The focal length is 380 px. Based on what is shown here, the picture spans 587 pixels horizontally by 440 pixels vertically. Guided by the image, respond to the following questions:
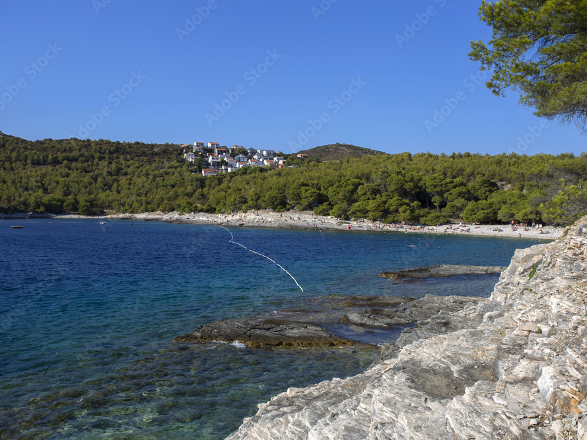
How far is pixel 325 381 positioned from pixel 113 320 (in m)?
11.1

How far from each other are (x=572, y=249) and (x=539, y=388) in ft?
25.8

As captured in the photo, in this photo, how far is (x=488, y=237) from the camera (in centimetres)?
6259

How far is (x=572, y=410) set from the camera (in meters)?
3.76

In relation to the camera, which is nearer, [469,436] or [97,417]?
[469,436]

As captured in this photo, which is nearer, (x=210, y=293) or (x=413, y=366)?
(x=413, y=366)

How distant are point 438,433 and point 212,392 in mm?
6260

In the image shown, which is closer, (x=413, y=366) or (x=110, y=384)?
(x=413, y=366)

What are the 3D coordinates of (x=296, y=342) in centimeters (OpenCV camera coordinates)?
(8, 396, 1234)

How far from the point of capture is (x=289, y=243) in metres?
52.0

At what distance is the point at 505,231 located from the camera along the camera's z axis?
65443 mm

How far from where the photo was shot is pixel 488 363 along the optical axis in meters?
6.06

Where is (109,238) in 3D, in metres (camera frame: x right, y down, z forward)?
(-28.91, 2.92, 59.31)

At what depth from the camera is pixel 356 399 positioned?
5.87m

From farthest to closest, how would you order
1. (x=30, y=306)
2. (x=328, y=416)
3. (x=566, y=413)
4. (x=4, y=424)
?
(x=30, y=306) → (x=4, y=424) → (x=328, y=416) → (x=566, y=413)

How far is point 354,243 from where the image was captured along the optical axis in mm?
52452

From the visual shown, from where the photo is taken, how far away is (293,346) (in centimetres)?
1218

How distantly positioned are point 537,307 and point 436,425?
4332mm

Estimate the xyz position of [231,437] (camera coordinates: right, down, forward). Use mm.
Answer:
(-1028, 3587, 6285)

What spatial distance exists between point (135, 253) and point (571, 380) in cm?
4078

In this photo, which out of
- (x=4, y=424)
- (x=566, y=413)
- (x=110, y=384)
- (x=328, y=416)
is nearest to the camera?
(x=566, y=413)

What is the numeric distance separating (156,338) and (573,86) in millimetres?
14377

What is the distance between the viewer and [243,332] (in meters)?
12.9
